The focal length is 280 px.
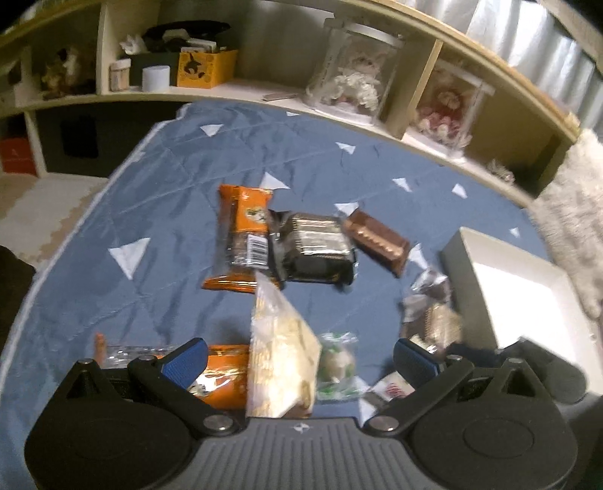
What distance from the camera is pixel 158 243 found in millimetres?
228

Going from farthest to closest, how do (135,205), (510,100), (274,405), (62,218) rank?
(510,100)
(62,218)
(135,205)
(274,405)

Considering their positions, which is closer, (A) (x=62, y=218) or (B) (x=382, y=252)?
(B) (x=382, y=252)

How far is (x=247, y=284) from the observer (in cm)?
23.0

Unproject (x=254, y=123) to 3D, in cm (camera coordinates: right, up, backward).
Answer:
(-7.5, 24.5, -40.6)

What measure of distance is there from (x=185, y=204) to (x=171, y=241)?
5.2 centimetres

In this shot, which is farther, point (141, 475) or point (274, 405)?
point (274, 405)

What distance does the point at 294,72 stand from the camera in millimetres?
640

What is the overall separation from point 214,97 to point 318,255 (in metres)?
0.457

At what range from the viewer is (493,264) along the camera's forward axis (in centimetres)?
36.5

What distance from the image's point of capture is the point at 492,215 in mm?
465

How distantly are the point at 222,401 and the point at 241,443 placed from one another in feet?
0.391

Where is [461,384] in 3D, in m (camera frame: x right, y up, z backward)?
(0.054, -0.037, -0.078)

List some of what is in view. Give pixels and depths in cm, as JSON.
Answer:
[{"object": "cream snack packet", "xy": [280, 352], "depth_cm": 15.7}, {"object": "blue bedspread", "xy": [176, 158], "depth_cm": 31.1}]

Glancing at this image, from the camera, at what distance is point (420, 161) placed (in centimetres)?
49.7

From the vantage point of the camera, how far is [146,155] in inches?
12.16

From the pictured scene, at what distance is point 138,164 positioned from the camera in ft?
0.966

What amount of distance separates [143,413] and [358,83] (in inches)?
23.96
